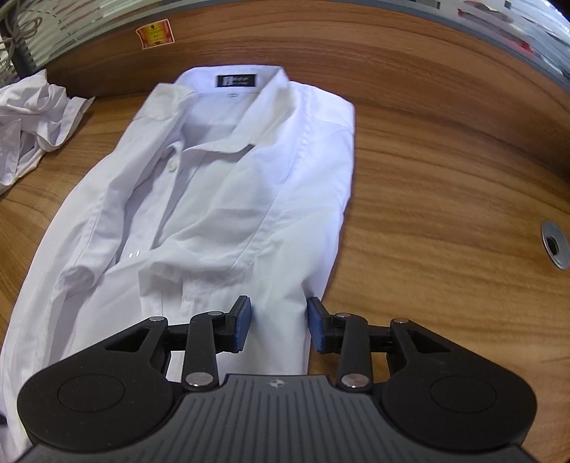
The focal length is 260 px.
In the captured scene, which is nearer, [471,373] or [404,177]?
[471,373]

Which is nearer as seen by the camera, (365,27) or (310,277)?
(310,277)

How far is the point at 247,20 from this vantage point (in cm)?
24.0

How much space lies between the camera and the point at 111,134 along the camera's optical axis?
1.055 feet

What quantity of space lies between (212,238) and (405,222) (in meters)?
0.15

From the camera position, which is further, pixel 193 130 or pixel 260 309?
pixel 193 130

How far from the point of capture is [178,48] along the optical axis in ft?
0.96

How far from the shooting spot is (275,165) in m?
0.18

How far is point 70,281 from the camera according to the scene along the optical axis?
15.6cm

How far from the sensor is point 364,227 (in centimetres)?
20.6

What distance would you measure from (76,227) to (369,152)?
11.32 inches

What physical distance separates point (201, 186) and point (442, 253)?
0.21 m

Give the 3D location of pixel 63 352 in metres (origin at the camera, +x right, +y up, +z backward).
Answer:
(-0.159, -0.087, -0.144)

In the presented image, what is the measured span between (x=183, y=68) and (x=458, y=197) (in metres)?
0.39

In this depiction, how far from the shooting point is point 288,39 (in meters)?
0.25

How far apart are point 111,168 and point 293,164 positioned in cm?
17.9

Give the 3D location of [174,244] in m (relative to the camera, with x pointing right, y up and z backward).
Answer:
(-0.061, -0.003, -0.160)

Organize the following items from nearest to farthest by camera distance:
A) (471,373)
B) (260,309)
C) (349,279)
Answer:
(471,373) → (260,309) → (349,279)

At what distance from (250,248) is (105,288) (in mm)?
113

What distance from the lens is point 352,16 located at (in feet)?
0.66

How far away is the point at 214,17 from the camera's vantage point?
243mm

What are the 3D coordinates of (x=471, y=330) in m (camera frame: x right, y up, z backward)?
(0.155, -0.072, -0.156)

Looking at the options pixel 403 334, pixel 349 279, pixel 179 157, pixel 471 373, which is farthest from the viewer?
pixel 179 157
